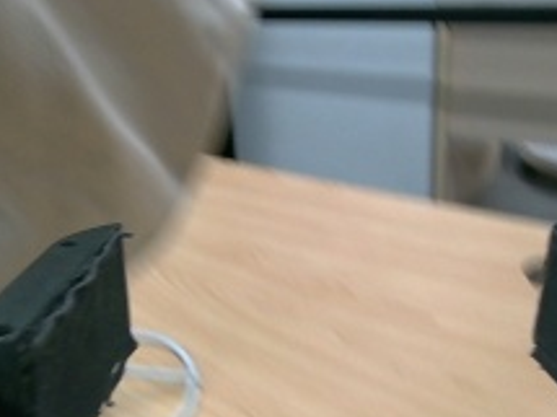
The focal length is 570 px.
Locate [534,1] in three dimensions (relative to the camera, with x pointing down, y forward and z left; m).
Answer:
(-0.467, 1.265, -0.578)

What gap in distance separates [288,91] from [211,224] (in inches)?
49.68

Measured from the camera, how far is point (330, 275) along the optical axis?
0.496m

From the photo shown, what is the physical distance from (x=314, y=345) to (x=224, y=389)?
2.96 inches

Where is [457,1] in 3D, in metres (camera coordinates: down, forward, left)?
(-0.507, 1.378, -0.438)

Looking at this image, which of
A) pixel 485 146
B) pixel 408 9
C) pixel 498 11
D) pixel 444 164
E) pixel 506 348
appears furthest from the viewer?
pixel 485 146

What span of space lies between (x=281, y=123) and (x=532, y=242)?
4.625ft

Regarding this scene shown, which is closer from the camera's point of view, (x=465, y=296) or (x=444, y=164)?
(x=465, y=296)

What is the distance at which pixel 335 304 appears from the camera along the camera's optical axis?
458 millimetres

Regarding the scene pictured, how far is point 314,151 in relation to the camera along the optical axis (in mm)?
1846

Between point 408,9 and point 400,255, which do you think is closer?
point 400,255

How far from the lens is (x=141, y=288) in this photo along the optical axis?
0.506 m

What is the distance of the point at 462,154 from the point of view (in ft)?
5.967

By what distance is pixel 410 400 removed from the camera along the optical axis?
0.357m

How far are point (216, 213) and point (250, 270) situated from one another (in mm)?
133

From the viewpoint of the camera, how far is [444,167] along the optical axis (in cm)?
172.1

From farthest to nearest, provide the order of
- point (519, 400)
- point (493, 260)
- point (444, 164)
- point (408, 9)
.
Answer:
point (444, 164), point (408, 9), point (493, 260), point (519, 400)

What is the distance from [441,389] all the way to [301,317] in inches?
4.92

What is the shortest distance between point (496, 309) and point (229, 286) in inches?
8.73

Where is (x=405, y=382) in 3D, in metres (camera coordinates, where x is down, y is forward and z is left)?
(0.116, 0.372, -0.085)

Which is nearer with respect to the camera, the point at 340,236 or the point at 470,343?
the point at 470,343

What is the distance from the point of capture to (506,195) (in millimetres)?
1940

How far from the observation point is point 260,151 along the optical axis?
6.432 feet
